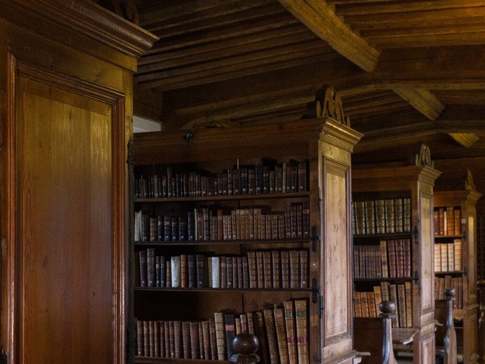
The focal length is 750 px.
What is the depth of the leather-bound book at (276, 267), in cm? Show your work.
Endpoints: (275, 250), (276, 288)
Actual size ≈ 24.4 cm
Size in pixels = √((276 − 275)² + (288 − 250)²) = 38 px
Distance = focal length × actual size / size in pixels = 750 × 24.4 / 38 = 481.6 cm
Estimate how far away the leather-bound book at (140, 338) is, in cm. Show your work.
Endpoints: (139, 320), (140, 356)
Actual size ≈ 24.0 cm
Size in pixels = √((140 − 139)² + (356 − 320)²) = 36 px
Distance = focal length × actual size / size in pixels = 750 × 24.0 / 36 = 500.0 cm
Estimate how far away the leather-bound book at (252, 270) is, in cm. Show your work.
Endpoints: (251, 251), (254, 288)
Actual size ≈ 24.0 cm
Size in pixels = √((254 − 251)² + (288 − 251)²) = 37 px
Distance = focal length × actual size / size in pixels = 750 × 24.0 / 37 = 486.5 cm
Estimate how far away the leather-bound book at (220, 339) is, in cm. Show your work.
Endpoints: (218, 312), (222, 360)
Actual size ≈ 31.1 cm
Size in pixels = √((222 − 218)² + (360 − 312)²) = 48 px
Distance = focal length × actual size / size in pixels = 750 × 31.1 / 48 = 485.9 cm
